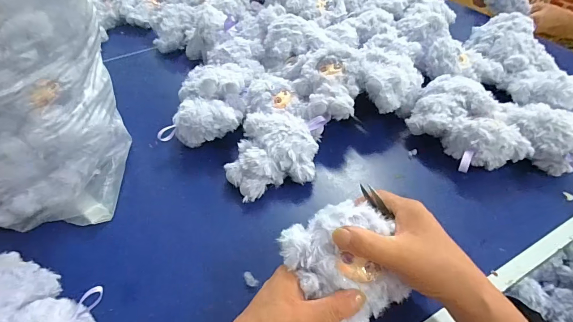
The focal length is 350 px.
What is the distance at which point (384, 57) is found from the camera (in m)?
0.556

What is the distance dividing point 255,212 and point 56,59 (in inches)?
11.56

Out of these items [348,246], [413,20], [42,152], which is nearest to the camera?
[348,246]

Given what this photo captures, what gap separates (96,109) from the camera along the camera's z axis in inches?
18.46

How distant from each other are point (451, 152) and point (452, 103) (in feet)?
0.236

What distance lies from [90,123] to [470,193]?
20.34 inches

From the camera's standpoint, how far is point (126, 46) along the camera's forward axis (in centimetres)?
79.6

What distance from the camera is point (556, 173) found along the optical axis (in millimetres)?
478

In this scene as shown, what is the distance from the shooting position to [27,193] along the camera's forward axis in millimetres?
433

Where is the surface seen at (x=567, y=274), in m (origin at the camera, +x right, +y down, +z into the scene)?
(0.699, 0.282, 0.865)

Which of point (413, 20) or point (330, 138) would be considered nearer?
point (330, 138)

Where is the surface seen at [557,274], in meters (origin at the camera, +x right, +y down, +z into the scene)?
(0.687, 0.288, 0.882)

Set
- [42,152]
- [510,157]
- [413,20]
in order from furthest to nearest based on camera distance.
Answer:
[413,20] > [510,157] > [42,152]

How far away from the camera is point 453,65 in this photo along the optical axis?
1.956ft

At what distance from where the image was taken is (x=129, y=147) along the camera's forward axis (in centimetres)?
55.3

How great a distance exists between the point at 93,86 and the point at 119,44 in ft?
1.281

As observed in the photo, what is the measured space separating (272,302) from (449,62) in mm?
507

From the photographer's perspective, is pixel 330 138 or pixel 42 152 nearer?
pixel 42 152

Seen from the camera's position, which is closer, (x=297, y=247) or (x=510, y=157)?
(x=297, y=247)

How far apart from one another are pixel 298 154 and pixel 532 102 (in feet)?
1.219

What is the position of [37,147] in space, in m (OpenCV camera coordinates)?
(-0.287, -0.016, 0.401)

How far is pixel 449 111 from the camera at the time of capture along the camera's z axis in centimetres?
50.3

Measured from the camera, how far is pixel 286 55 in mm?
618
